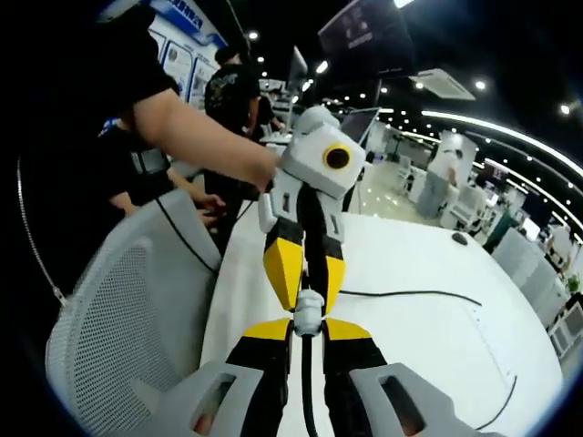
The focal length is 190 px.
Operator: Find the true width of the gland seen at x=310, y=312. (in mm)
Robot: About 16mm.
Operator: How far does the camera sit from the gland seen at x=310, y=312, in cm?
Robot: It's 11.0cm away.
